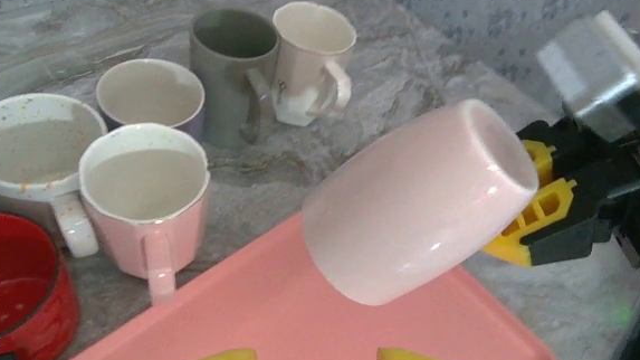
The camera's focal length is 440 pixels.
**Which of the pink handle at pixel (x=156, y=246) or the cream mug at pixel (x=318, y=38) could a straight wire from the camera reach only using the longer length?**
the cream mug

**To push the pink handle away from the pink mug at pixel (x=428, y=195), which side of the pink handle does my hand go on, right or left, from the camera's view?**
right

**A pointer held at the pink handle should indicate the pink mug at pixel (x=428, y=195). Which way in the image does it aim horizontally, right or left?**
right

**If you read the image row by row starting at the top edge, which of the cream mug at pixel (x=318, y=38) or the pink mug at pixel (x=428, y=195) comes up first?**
the cream mug

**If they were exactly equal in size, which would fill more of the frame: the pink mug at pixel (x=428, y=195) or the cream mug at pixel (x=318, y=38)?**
the pink mug

